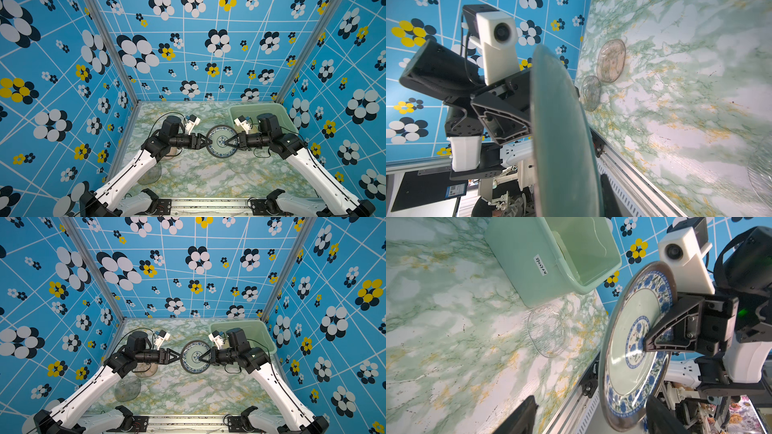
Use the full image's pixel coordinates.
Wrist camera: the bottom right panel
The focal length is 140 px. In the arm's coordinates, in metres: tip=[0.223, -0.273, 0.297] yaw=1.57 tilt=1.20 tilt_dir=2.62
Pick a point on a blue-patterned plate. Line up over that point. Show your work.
Blue-patterned plate: at (626, 360)
Spot straight below the gripper: (459, 402)
Offset right in the image ~ 0.051 m
Offset up in the image ~ 0.033 m
Image right, in the arm's axes = (cos(yaw), sin(yaw)) = (cos(1.57), sin(1.57)) = (0.001, 1.000)
Image up, in the arm's axes = (-sin(yaw), cos(yaw)) = (-1.000, 0.001)
Move = offset right * image right + offset up * image up = 0.051 * (0.001, 1.000) + 0.033 * (-1.000, 0.001) = (-0.033, 0.051) m
New position = tip + move = (0.223, -0.273) + (-0.033, 0.051) = (0.190, -0.222) m
Length of the move = sqrt((-0.033)**2 + 0.051**2) = 0.061 m
Lined up already (within 0.02 m)? 0.061 >= 0.02, so no
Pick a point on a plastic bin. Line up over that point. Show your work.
Plastic bin: at (518, 245)
Spot straight below the gripper: (459, 402)
Offset right in the image ~ -0.016 m, ignoring height (the point only appears right of the landing spot because of the viewpoint)
Offset up in the image ~ 0.270 m
Image right, in the arm's axes = (cos(yaw), sin(yaw)) = (cos(1.57), sin(1.57)) = (0.001, 1.000)
Image up, in the arm's axes = (-sin(yaw), cos(yaw)) = (-1.000, 0.001)
Move = offset right * image right + offset up * image up = -0.016 * (0.001, 1.000) + 0.270 * (-1.000, 0.001) = (-0.270, -0.016) m
New position = tip + move = (0.223, -0.273) + (-0.270, -0.016) = (-0.047, -0.289) m
Length of the move = sqrt((-0.270)**2 + (-0.016)**2) = 0.270 m
Lined up already (within 0.02 m)? 0.270 >= 0.02, so no
